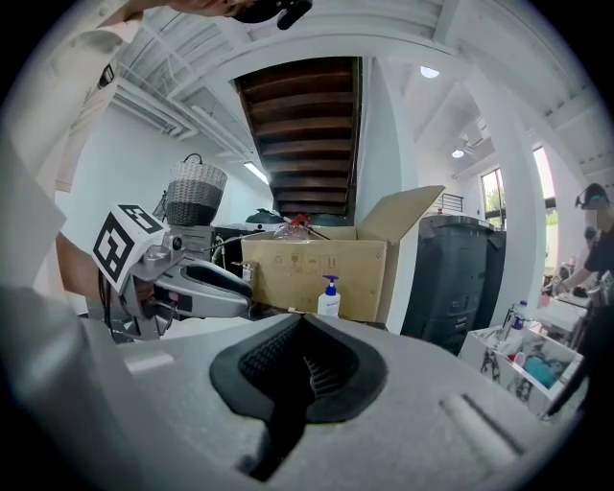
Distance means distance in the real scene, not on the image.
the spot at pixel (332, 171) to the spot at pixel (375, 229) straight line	1.51 meters
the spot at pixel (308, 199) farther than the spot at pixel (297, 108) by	1.04 meters
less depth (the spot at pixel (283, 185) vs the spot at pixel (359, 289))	The spot at pixel (359, 289)
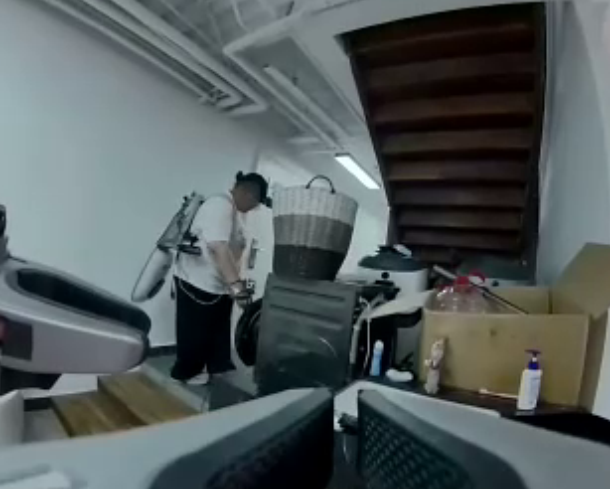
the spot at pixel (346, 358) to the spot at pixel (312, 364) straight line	0.25 meters
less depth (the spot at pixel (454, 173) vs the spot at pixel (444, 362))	The spot at pixel (444, 362)
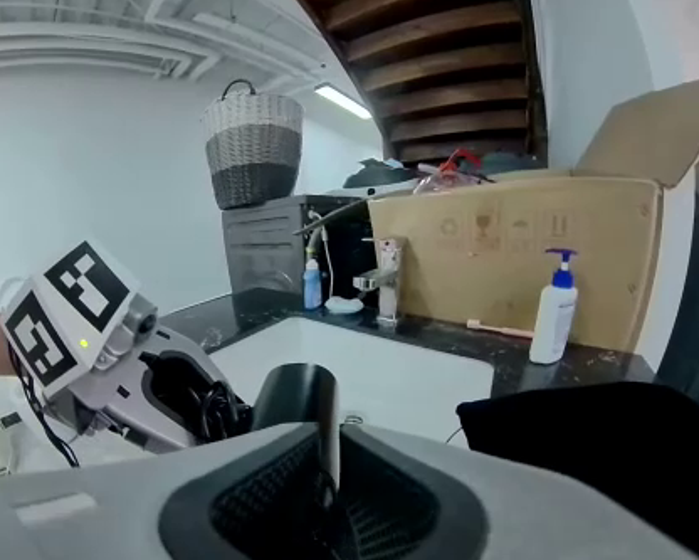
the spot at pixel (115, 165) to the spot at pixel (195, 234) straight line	0.91 meters
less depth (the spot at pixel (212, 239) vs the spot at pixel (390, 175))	The spot at pixel (390, 175)
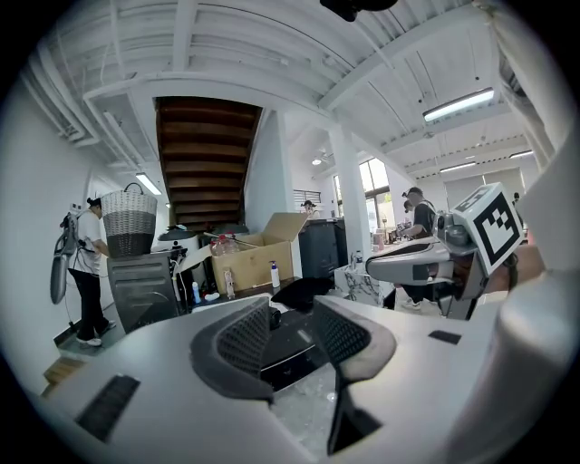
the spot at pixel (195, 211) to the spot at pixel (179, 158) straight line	0.97 meters
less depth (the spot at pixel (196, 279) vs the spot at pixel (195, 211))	The spot at pixel (196, 279)
